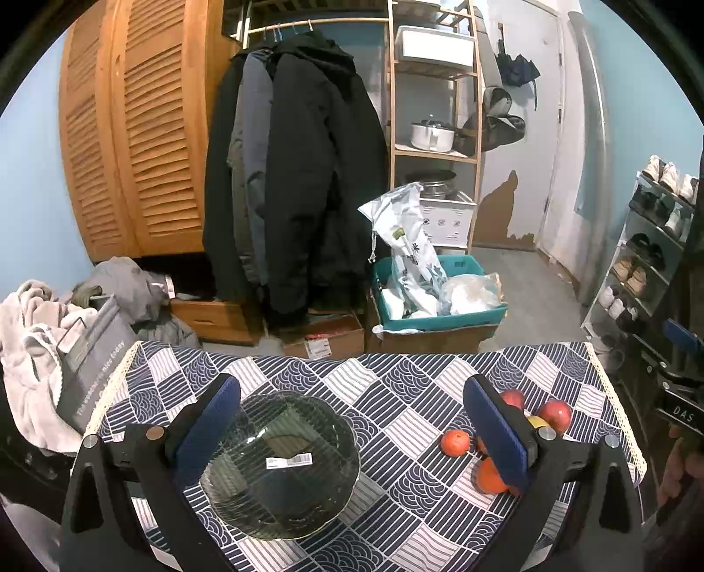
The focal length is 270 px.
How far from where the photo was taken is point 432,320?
640mm

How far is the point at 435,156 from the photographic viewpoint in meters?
0.76

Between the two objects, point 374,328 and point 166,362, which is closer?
point 166,362

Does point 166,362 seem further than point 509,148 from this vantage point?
No

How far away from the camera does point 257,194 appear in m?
0.58

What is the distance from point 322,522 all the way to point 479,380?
1.104 ft

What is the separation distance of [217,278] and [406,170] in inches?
31.82

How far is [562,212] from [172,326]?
2318 millimetres

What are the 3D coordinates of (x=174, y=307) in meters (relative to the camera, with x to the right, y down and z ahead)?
(-0.695, 0.078, 0.893)

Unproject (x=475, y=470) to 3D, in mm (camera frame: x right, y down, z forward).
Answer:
(198, 291, 324)

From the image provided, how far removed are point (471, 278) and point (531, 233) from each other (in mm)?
1493

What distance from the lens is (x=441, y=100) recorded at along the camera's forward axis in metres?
0.87

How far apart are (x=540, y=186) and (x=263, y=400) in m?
2.03

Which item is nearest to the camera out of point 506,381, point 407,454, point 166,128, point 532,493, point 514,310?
point 532,493

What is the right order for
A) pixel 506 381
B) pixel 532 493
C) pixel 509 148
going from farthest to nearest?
pixel 509 148 → pixel 506 381 → pixel 532 493

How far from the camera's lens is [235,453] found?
1.156 ft

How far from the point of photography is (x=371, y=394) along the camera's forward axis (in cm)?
43.6

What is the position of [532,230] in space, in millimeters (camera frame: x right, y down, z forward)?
(1352, -432, 1665)

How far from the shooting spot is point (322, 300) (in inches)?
35.90

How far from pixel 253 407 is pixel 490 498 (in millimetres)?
426

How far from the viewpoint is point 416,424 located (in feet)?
1.30

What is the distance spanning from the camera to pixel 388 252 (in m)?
0.84

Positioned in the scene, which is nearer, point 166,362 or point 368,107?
point 166,362
